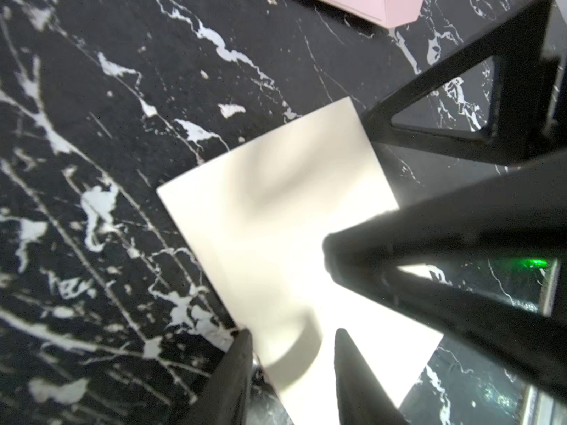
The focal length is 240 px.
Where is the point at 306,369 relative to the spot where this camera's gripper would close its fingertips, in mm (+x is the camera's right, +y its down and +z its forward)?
(6, 18, 12)

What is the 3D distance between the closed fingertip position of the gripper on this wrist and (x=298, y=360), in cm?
1.7

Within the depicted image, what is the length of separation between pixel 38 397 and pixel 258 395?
0.07m

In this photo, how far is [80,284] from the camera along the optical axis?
0.263 feet

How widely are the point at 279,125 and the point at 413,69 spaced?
0.360 ft

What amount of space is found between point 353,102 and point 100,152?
4.62 inches

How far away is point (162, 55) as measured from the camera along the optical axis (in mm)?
94

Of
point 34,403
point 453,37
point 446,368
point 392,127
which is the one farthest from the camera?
point 453,37

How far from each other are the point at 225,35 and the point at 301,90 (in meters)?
0.04

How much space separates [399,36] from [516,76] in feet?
0.28

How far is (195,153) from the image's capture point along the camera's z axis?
0.315ft

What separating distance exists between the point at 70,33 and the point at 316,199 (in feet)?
0.35

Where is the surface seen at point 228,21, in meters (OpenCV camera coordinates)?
(-0.024, -0.079, 0.105)

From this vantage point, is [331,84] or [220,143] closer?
[220,143]

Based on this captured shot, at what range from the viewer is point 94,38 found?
0.09m

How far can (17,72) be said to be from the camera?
0.254ft

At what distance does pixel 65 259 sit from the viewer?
0.08m

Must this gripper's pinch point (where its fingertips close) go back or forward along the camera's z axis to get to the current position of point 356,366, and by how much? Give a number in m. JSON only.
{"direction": "back", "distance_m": 0.024}

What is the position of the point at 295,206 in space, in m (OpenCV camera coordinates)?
(0.006, -0.003, 0.111)

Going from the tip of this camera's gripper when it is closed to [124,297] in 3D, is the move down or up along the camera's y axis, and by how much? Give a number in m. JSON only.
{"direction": "up", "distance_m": 0.021}

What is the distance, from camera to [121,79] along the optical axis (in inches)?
3.46

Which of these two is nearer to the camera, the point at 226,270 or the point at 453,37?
the point at 226,270

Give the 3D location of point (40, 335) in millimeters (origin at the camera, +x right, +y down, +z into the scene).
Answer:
(-73, 35, 76)

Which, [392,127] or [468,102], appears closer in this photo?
[392,127]

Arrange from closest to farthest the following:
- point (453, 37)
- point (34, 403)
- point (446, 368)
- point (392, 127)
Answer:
point (34, 403) → point (392, 127) → point (446, 368) → point (453, 37)

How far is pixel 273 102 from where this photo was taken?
11.1 cm

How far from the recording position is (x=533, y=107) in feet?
0.30
